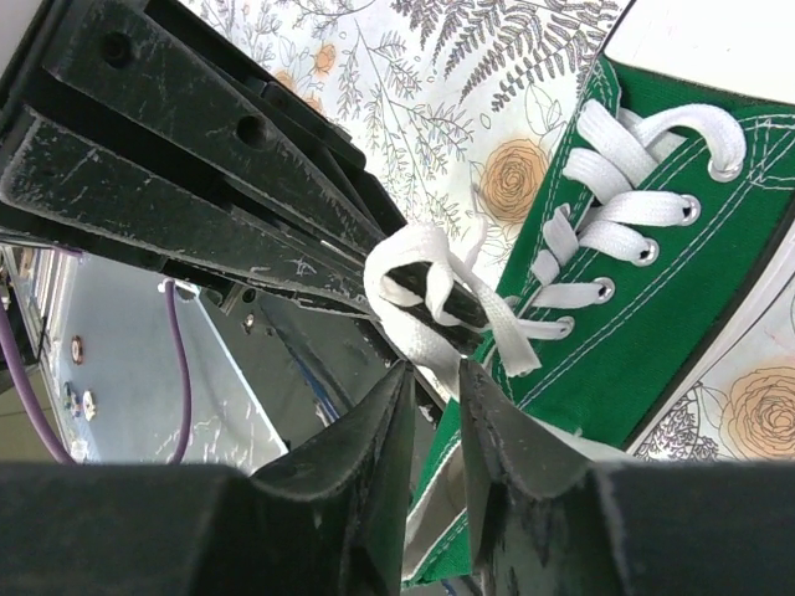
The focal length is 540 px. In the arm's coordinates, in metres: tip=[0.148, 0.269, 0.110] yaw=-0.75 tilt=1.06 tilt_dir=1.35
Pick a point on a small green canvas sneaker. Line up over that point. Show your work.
Small green canvas sneaker: pixel (709, 154)
Spot straight below the gripper: (435, 369)
Gap right in the image ≈ 0.052 m
Gap up in the image ≈ 0.063 m
Image right, in the arm's axes = (cos(yaw), sin(yaw)) = (cos(-0.75), sin(-0.75)) = (0.732, -0.682)
Image up, in the arm's axes = (-sin(yaw), cos(yaw)) = (0.682, 0.732)
Move = gap right × image right + gap up × image up = 0.052 × (0.732, -0.682) + 0.063 × (0.682, 0.732) = (0.081, 0.011) m
Target = tip + move = (0.148, 0.269) + (0.081, 0.011) = (0.229, 0.280) m
Length of the move = √(0.081² + 0.011²) = 0.082 m
Lined up already (within 0.02 m)? 0.082 ≥ 0.02, so no
